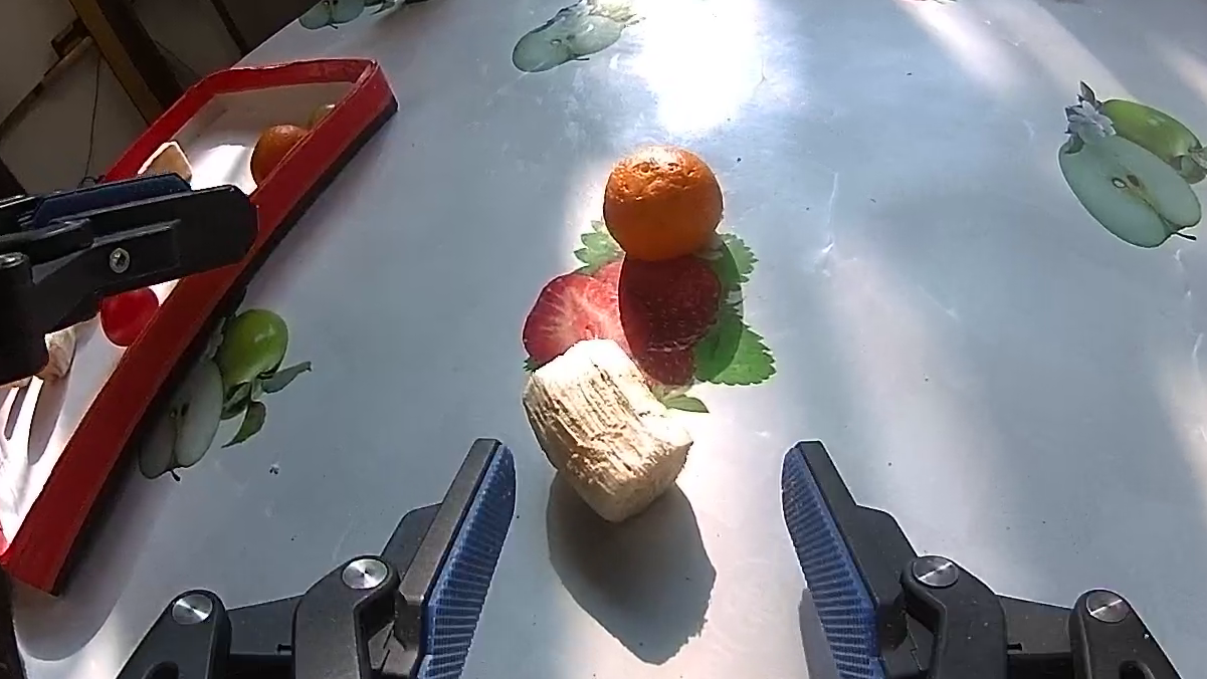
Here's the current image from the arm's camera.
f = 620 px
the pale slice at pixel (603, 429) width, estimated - 2.7 centimeters
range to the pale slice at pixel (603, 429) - 13.0 centimeters
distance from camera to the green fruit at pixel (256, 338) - 21.0 centimeters
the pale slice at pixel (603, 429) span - 3.9 centimeters
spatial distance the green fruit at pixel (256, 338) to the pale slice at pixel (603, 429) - 16.6 centimeters
